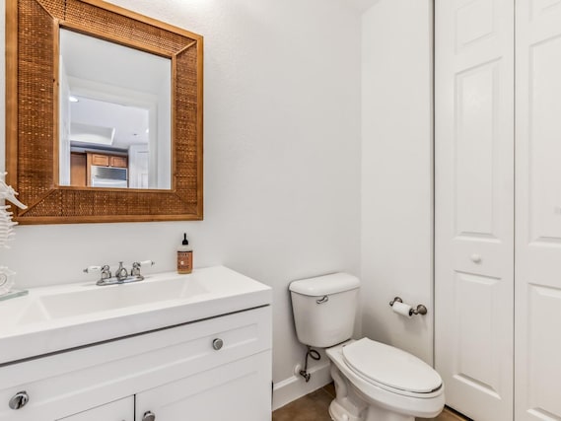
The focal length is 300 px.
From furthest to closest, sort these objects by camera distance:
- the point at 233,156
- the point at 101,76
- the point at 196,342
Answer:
1. the point at 233,156
2. the point at 101,76
3. the point at 196,342

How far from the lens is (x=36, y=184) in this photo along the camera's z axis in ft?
3.48

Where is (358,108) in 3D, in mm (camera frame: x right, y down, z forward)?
(532, -695, 2056)

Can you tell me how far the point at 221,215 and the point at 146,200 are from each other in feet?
1.16

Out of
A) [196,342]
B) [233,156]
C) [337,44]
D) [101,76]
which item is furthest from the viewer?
[337,44]

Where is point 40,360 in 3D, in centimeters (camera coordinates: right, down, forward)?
(-58, 36, 71)

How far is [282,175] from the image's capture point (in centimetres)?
169

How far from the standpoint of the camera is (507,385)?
1.43 m

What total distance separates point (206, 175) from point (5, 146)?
73 centimetres

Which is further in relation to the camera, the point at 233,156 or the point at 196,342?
the point at 233,156

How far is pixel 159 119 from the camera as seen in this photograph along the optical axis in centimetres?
132

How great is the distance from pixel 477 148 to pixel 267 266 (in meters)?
1.24

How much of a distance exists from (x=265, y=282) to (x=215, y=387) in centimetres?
68

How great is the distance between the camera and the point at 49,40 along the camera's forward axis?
1.08 metres

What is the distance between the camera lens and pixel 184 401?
921 millimetres

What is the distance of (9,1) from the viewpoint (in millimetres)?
1020

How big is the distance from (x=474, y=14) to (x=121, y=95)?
5.79 ft

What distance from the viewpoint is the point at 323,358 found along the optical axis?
1875mm

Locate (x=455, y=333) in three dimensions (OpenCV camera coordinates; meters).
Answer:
(0.93, 0.66, 1.62)

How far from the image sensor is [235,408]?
1025mm

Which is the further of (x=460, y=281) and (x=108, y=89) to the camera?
(x=460, y=281)

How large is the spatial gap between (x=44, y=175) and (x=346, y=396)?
1.71 m

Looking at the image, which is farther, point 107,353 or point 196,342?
point 196,342
